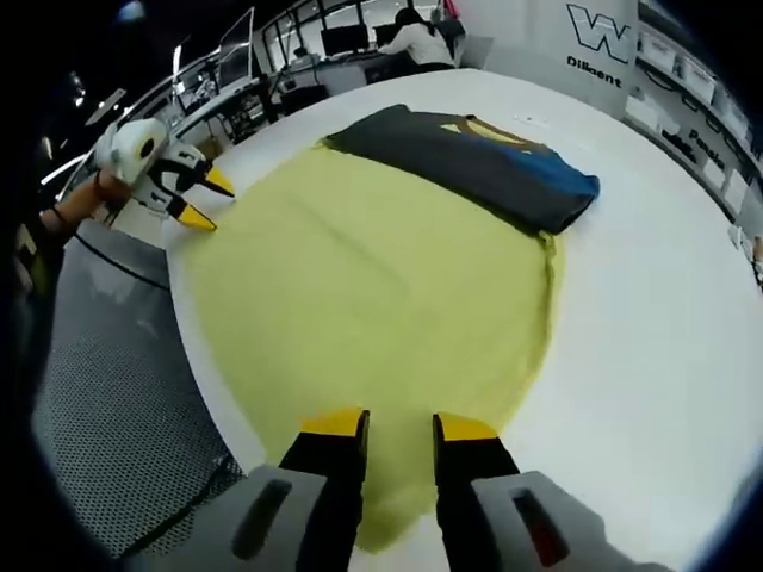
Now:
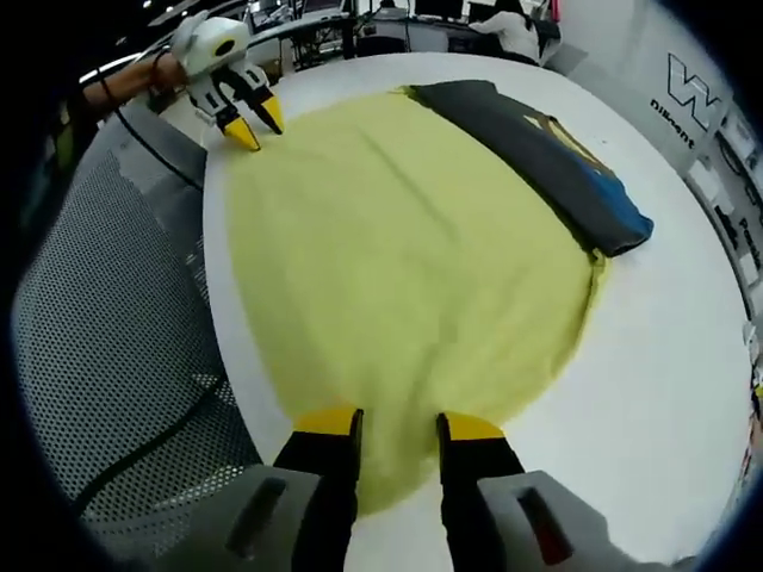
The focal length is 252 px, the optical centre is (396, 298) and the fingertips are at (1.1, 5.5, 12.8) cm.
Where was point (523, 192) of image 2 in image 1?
[454, 204]
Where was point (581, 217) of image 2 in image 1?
[517, 206]
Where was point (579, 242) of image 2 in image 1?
[524, 231]
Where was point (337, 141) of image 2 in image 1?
[275, 211]
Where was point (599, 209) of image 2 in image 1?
[535, 189]
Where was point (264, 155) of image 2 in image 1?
[219, 235]
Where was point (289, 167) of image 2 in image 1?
[239, 244]
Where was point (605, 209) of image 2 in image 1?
[541, 186]
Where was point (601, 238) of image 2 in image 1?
[544, 218]
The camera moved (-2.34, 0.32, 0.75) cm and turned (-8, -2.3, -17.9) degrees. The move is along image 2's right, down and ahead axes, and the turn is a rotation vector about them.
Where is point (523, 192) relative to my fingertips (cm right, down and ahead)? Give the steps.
Match in image 1: (454, 204)
Lens distortion: too large to triangulate
Depth by eye: about 18.1 cm
Right of the camera: about 10.8 cm
Down from the camera: about -9.0 cm
From the fingertips = (right, down, depth) - fingertips = (10.8, -9.0, 18.1) - (1.1, 5.5, 12.8) = (9.7, -14.5, 5.3) cm
Would the fingertips close on that exact spot? no
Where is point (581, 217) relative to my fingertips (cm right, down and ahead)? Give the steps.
Match in image 1: (517, 206)
Lens distortion: too large to triangulate
Depth by eye: about 16.7 cm
Right of the camera: about 16.0 cm
Down from the camera: about -7.0 cm
From the fingertips = (right, down, depth) - fingertips = (16.0, -7.0, 16.7) - (1.1, 5.5, 12.8) = (14.9, -12.5, 3.9) cm
Would the fingertips close on that exact spot? no
